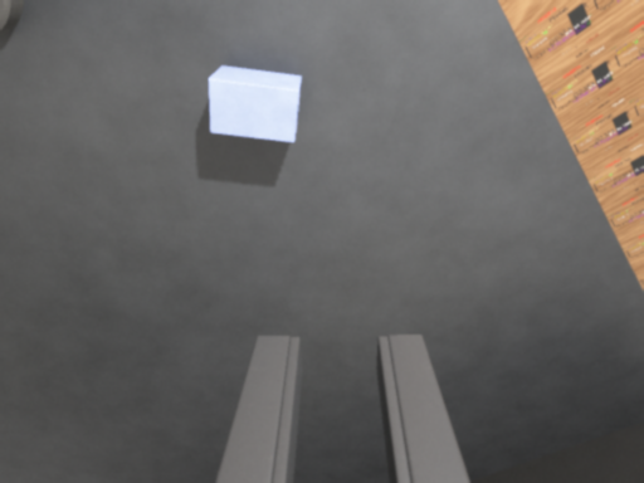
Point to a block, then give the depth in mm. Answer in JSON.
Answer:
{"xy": [254, 103], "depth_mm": 327}

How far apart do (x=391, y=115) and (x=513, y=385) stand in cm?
49.7

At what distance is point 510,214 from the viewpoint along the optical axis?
45.1 cm

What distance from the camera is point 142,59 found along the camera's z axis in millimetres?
357

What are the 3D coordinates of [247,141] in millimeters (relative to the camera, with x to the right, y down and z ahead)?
(-77, -102, 401)

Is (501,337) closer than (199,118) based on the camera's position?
No

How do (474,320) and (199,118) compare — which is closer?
(199,118)

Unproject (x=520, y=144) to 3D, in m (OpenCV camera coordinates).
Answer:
(0.204, -0.100, 0.404)

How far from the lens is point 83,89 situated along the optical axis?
1.221 feet

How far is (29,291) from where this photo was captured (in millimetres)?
516

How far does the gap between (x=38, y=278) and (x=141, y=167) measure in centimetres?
23.0

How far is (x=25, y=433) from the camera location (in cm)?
70.9

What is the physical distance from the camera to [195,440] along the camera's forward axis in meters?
0.72

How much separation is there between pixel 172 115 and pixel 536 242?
17.07 inches

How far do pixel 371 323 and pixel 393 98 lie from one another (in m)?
0.31

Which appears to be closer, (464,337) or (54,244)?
(54,244)

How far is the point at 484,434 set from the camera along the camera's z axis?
716mm

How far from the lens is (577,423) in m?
0.69
